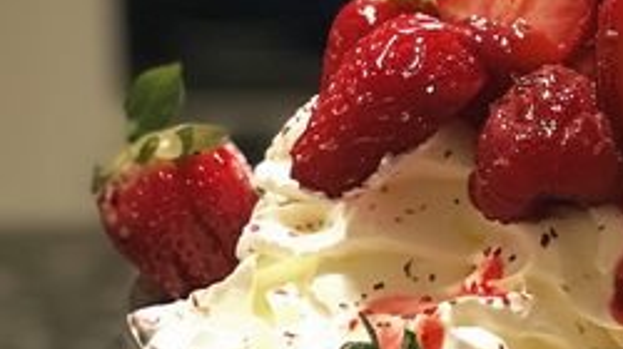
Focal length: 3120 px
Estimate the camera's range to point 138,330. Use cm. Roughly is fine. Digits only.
42

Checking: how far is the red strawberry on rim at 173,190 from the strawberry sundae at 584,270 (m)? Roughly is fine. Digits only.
0.07

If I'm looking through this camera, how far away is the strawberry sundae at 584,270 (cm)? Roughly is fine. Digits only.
40

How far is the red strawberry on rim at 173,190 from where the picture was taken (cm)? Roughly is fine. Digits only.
43

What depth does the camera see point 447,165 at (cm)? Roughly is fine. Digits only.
40

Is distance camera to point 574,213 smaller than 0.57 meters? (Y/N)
Y

